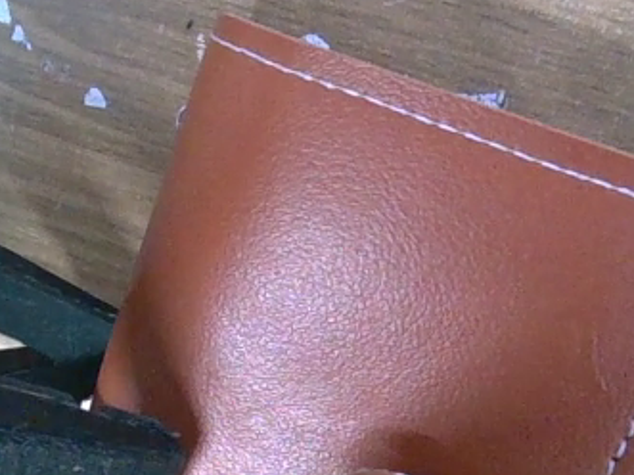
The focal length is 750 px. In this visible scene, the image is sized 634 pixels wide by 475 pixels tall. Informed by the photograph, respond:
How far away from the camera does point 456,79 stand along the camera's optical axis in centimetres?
10.6

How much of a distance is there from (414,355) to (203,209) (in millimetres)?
35

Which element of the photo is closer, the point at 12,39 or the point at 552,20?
the point at 552,20

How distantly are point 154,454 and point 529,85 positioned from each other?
0.071 meters

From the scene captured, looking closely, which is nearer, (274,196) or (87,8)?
(274,196)

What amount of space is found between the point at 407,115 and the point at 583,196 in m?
0.023

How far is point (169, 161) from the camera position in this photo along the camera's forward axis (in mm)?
112

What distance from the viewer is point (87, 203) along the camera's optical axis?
0.422ft

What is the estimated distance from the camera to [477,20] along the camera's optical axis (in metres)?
0.104

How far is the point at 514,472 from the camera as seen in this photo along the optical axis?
0.299ft

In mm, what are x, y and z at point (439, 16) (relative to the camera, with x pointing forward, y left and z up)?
(105, -17, 30)

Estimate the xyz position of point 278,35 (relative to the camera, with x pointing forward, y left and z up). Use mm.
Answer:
(98, 5, 26)

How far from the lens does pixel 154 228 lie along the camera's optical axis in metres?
0.111

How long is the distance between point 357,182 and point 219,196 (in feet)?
0.064

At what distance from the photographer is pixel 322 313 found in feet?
0.321

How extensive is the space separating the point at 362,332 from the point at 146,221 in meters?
0.047

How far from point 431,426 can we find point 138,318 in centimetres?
4.6

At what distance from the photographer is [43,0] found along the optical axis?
12.7 cm

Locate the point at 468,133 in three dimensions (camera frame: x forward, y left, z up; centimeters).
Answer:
(9.0, -1.8, 1.2)

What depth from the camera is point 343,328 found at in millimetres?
97

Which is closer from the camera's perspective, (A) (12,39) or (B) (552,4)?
(B) (552,4)
